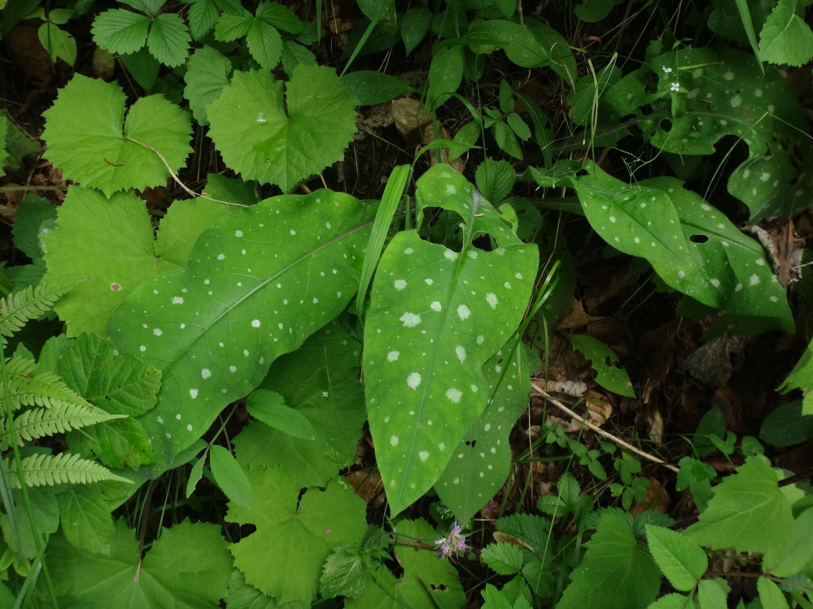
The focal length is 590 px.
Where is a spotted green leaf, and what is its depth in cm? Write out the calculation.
Location: (435, 350)
Opposite edges: (393, 513), (467, 243)
Size in the image = √((467 - 393)² + (513 - 243)²) = 280 px
Real size ≈ 18.5 cm
Depth = focal length × real size / size in the image = 590 × 18.5 / 280 = 39.0 cm
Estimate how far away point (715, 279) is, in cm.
51.3
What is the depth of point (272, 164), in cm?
50.0
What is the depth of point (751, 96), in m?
0.557
